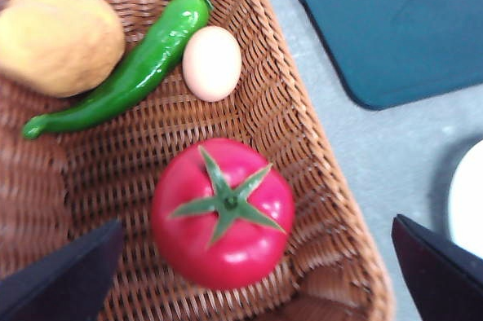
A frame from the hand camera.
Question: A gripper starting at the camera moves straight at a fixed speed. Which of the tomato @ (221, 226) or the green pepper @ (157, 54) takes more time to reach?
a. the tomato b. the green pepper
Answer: b

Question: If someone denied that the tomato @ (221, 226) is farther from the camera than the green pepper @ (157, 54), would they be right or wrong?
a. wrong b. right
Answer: b

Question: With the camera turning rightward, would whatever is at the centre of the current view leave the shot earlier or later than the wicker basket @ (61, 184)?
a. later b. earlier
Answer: a

